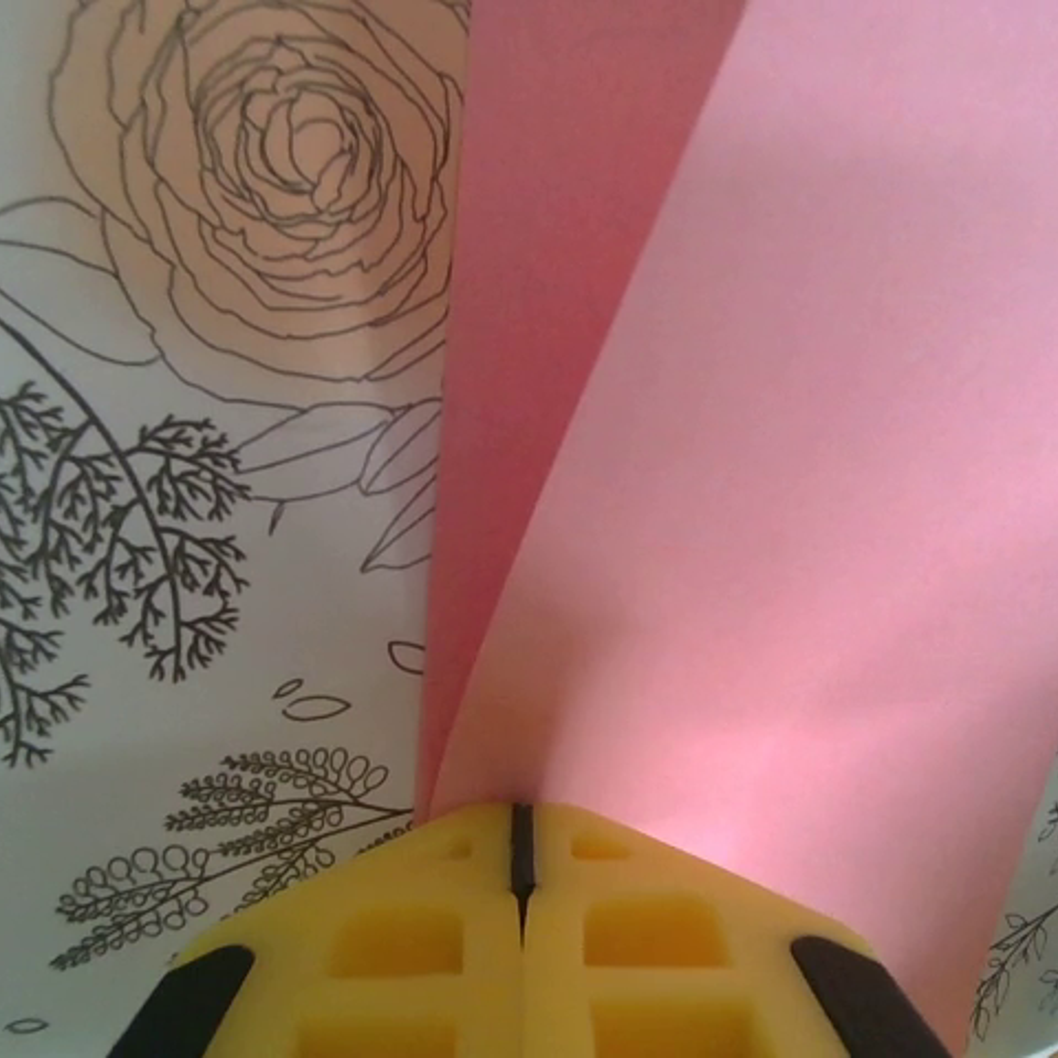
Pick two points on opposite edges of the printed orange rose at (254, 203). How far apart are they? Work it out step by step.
True span ≈ 2.8 cm
Edge pixels: (98, 203), (450, 203)
Span in the image = 450 − 98 = 352 px
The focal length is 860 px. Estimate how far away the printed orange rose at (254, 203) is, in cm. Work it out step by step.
Distance = focal length × true span / span in the image = 860 × 2.8 / 352 = 6.8 cm
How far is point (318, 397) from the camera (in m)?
0.075
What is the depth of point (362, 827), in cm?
8.7
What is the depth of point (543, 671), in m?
0.087
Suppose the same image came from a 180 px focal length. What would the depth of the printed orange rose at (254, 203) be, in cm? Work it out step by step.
Distance = focal length × true span / span in the image = 180 × 2.8 / 352 = 1.4 cm
